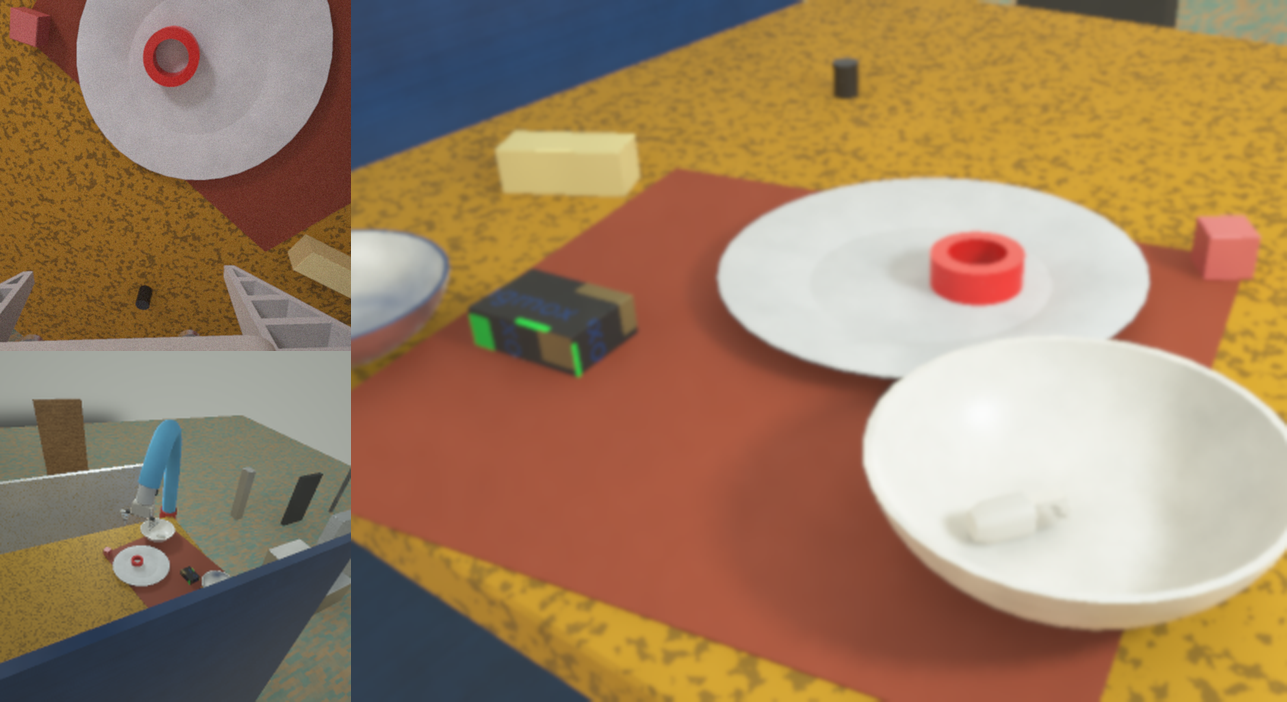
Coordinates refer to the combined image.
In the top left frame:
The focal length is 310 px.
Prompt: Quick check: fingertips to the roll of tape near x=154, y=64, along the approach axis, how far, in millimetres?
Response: Looks like 188 millimetres.

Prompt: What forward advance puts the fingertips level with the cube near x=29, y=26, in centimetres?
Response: About 19.8 centimetres, forward only.

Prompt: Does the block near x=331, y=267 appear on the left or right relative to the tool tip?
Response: For the block near x=331, y=267, it's right.

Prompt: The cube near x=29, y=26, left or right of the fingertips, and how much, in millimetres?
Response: 98 millimetres to the left.

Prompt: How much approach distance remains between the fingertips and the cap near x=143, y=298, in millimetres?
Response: Looks like 262 millimetres.

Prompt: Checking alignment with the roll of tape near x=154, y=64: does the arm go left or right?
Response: Right, I think.

